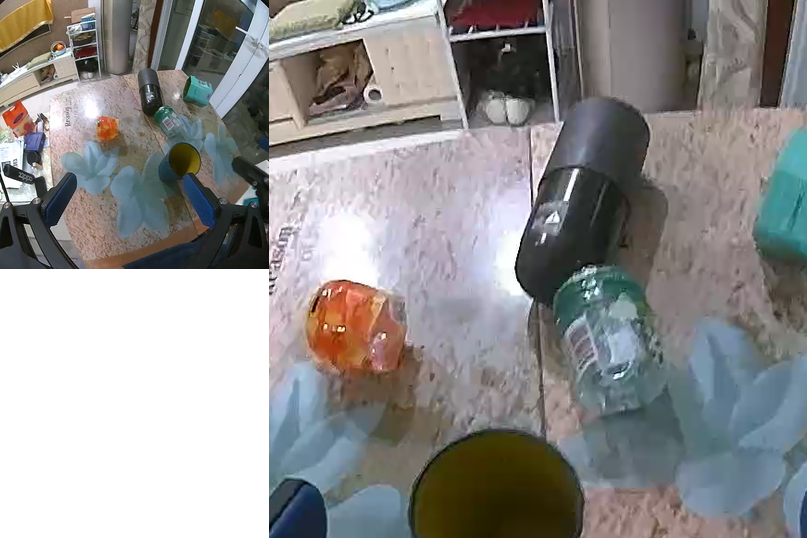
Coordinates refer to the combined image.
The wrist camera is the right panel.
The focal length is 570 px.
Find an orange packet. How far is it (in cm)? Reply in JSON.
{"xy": [357, 326], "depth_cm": 36.1}
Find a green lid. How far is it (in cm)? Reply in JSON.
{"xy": [601, 286], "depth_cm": 35.6}
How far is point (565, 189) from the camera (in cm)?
40.0
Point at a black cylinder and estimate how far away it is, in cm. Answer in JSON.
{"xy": [580, 198], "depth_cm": 39.5}
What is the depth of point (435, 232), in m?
0.49
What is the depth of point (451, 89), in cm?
171.1
